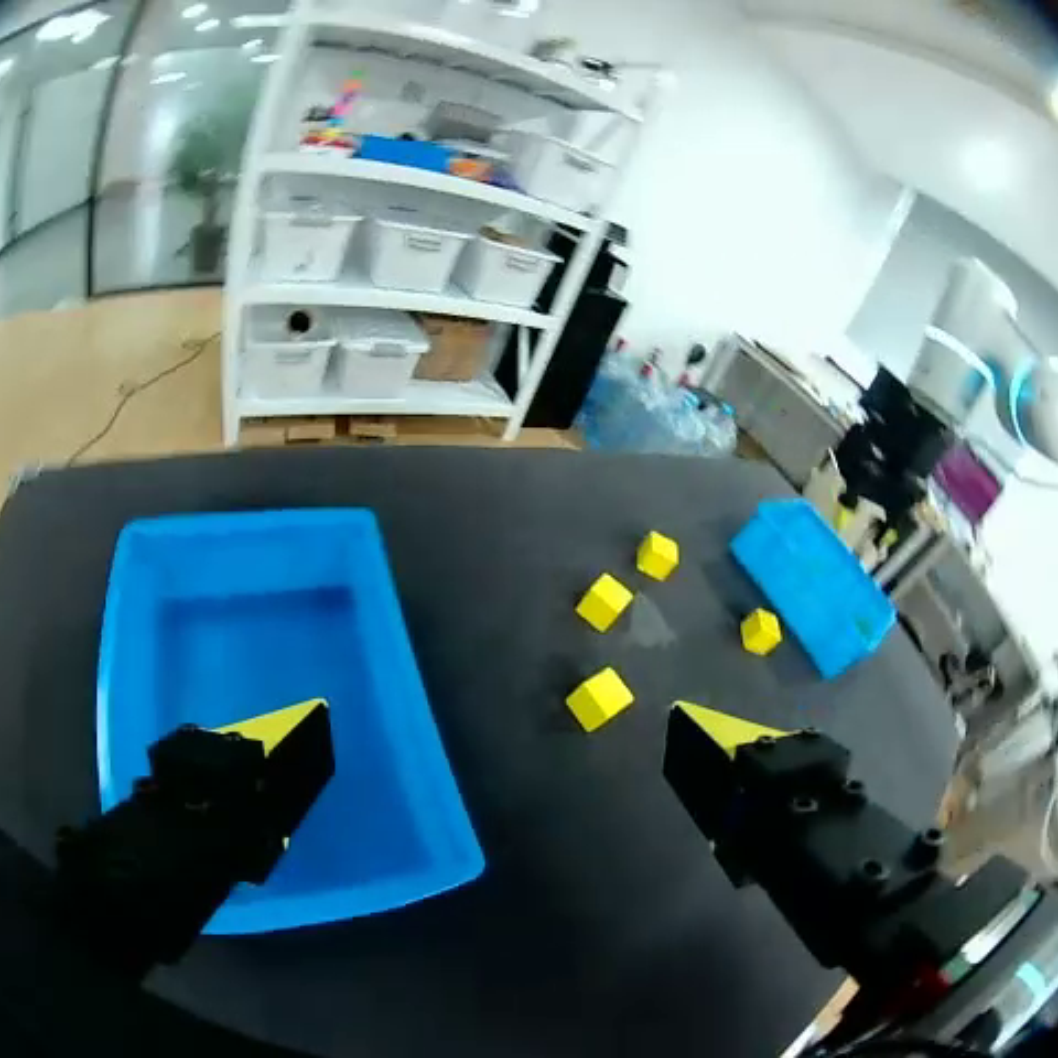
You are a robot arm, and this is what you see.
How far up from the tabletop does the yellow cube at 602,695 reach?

2.9 cm

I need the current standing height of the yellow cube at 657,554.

3.1 cm

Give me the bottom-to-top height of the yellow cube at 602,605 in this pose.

2.9 cm

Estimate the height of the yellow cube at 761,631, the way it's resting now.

3.3 cm

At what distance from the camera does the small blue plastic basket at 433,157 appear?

101.2 cm

